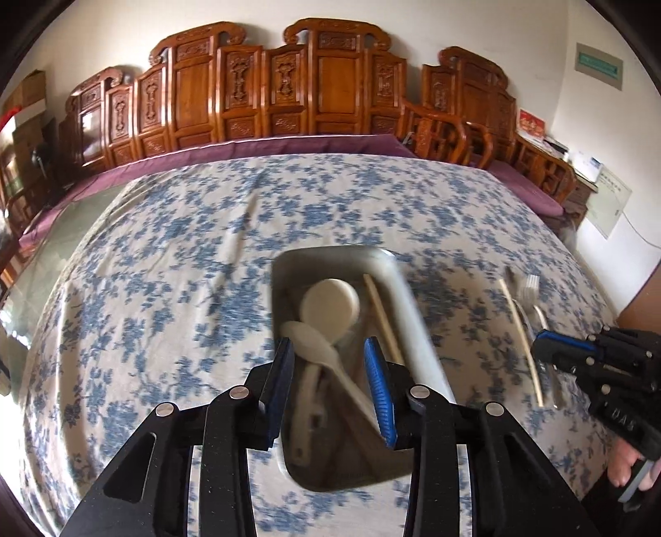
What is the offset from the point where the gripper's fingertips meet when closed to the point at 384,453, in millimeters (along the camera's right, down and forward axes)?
(44, 106, 40)

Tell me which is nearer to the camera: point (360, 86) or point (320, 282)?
point (320, 282)

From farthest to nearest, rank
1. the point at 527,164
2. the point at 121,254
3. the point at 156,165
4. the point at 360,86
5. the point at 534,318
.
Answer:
the point at 527,164
the point at 360,86
the point at 156,165
the point at 121,254
the point at 534,318

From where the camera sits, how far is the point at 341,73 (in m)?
0.907

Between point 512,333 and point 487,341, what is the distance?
0.154 ft

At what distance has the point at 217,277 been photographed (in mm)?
285

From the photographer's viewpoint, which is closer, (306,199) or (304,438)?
(304,438)

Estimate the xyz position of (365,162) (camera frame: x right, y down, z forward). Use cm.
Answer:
(8.5, -28.5, 55.7)

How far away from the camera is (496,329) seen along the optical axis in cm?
25.7

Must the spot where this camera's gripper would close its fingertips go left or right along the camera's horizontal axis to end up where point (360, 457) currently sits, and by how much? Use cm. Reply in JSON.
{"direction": "right", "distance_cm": 2.4}

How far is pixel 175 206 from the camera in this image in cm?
39.5

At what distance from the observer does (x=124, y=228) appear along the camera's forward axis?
35.1cm

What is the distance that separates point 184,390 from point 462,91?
5.386 feet

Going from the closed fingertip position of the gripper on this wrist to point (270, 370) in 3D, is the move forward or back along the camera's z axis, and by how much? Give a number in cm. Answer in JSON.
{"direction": "back", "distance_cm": 3.8}

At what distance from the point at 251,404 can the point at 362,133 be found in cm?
129.4

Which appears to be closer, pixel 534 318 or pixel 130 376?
pixel 130 376

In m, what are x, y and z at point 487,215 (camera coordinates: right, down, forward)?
(0.326, -0.137, 0.443)

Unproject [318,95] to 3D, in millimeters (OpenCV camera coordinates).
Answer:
(-56, -874, 963)

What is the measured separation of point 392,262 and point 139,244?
38.1 centimetres

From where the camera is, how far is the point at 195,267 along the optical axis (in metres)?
0.296

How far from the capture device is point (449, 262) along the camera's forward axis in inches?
13.07

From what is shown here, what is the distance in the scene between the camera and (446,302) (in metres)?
0.282

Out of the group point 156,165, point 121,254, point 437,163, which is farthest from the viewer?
point 156,165

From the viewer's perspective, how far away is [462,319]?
0.266 metres

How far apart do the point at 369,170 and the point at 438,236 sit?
245 millimetres

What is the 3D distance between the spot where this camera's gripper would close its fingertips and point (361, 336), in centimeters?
12.0

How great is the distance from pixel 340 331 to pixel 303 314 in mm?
39
